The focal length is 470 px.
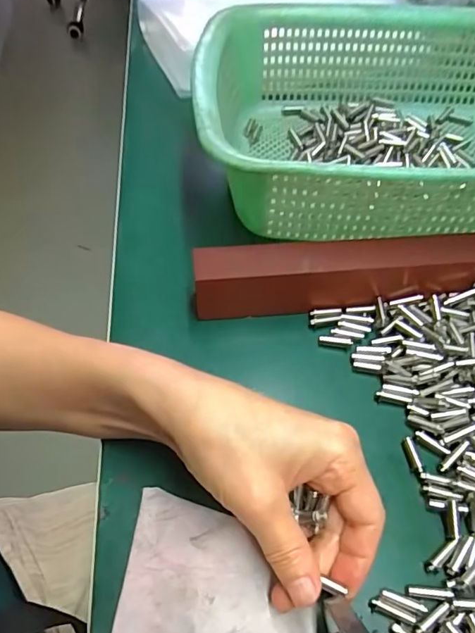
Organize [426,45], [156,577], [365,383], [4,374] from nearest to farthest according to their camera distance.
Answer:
[156,577] < [4,374] < [365,383] < [426,45]

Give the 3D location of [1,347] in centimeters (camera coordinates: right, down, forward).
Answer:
(-12.1, 1.9, 25.0)

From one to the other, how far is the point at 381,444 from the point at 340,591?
3.85 inches

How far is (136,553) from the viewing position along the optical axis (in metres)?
0.214

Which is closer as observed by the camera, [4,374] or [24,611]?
[4,374]

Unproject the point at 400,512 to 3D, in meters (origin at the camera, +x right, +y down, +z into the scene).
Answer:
(0.089, 0.108, 0.238)

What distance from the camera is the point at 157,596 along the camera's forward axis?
202 millimetres

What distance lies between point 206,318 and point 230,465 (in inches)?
5.53

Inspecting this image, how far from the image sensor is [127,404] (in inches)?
8.60

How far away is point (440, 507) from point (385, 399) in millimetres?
68

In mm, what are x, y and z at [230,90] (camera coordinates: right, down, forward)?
(-4, -176, 423)

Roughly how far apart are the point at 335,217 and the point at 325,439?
0.171 meters

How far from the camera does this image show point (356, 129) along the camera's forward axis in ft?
1.448

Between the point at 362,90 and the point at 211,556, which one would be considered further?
the point at 362,90

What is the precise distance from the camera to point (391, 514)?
239 mm

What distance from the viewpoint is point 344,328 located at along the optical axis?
12.01 inches

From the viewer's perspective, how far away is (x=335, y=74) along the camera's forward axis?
1.476 ft

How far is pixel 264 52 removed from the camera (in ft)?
1.427

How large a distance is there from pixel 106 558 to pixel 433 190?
10.83 inches

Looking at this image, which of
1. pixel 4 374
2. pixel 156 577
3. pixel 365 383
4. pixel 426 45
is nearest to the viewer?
pixel 156 577

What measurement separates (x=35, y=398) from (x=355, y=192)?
21.8 centimetres

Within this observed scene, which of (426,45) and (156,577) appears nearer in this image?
(156,577)

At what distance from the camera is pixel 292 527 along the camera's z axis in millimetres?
187
